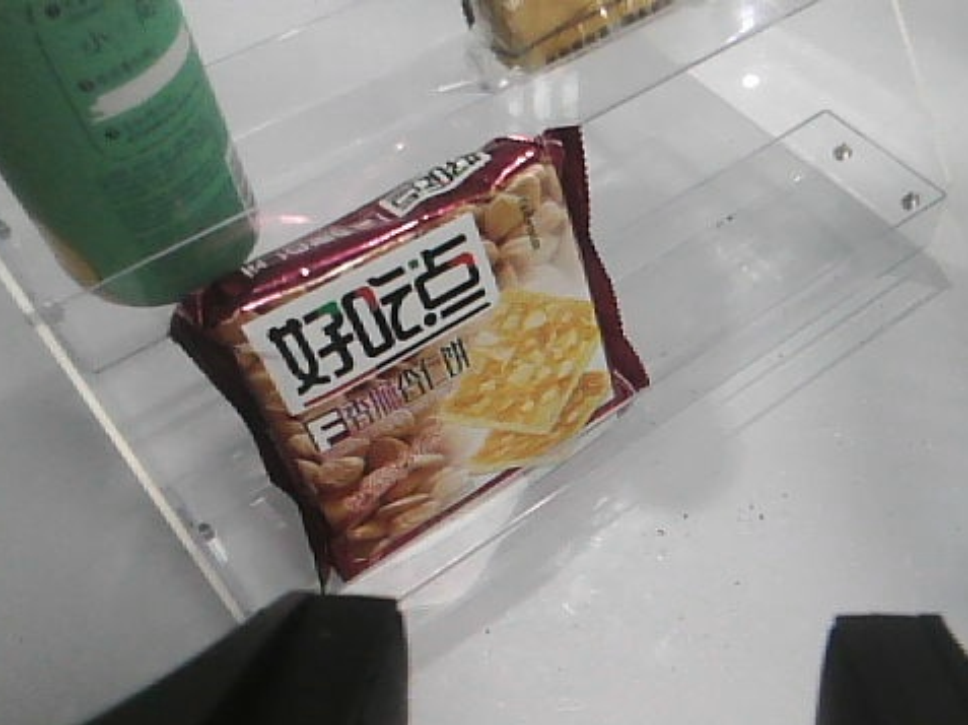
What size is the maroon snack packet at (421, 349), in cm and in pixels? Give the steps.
Real span ≈ 13.4 cm
Endpoints: (259, 444), (594, 250)
Apparent span = √((594 − 259)² + (444 − 250)²) = 387 px
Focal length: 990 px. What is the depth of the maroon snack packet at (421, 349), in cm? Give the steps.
Distance from the camera = focal length × real span / apparent span = 990 × 13.4 / 387 = 34.3 cm
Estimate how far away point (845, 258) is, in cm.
47.8
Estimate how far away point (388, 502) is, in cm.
35.1
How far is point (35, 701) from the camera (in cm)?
35.8
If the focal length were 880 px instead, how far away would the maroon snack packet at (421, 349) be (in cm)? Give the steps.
Distance from the camera = focal length × real span / apparent span = 880 × 13.4 / 387 = 30.5 cm
